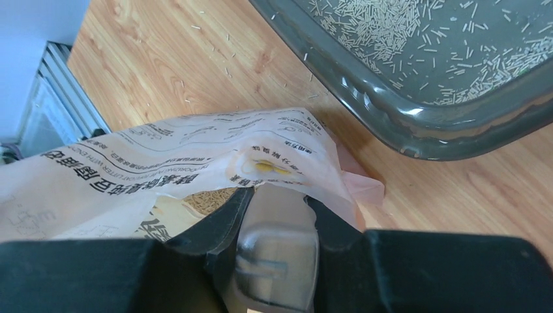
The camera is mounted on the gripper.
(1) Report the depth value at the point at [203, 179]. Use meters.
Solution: 0.134 meters
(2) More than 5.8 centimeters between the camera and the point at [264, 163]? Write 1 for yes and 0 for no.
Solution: 1
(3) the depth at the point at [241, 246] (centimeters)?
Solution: 7.7 centimeters
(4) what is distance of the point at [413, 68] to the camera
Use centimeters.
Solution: 25.9 centimeters
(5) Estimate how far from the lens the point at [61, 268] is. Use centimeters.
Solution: 3.2 centimeters
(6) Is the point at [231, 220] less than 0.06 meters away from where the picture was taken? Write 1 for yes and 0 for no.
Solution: 0
